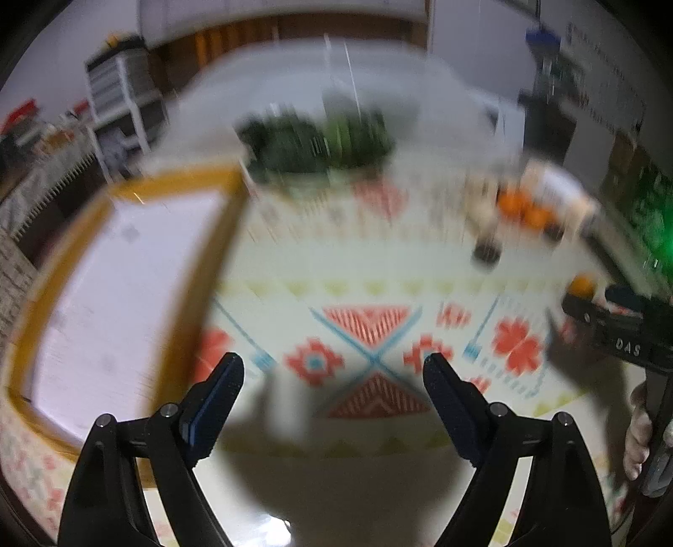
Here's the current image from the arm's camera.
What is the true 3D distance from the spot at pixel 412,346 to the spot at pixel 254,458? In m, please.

They're about 0.127 m apart.

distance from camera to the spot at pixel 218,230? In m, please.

About 0.207 m from the camera.

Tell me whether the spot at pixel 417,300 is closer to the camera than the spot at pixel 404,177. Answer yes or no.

yes

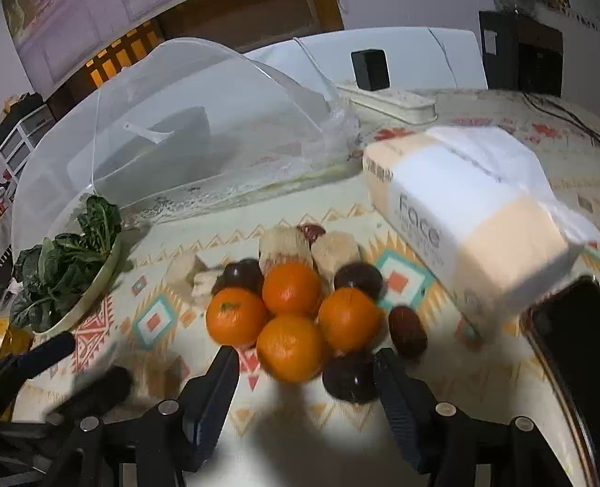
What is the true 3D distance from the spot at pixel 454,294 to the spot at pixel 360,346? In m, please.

They're about 0.061 m apart.

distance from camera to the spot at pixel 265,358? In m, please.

About 0.132 m from the camera.

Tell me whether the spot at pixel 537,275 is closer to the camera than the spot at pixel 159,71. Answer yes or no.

yes

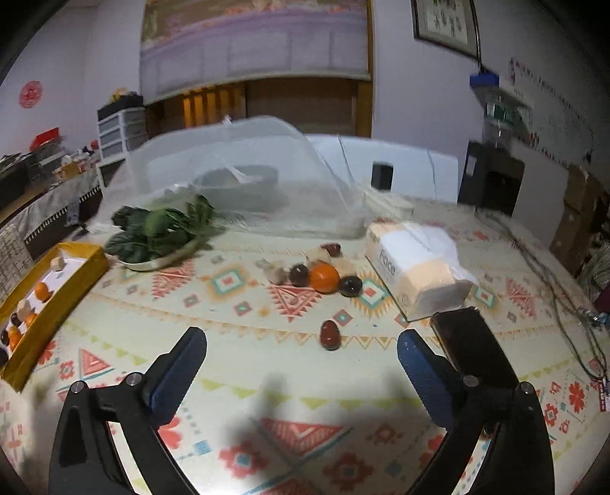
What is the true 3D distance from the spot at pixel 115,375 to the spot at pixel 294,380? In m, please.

They're about 0.194 m apart.

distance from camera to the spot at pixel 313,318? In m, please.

About 0.250 m from the camera.

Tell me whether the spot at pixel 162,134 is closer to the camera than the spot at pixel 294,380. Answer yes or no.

no

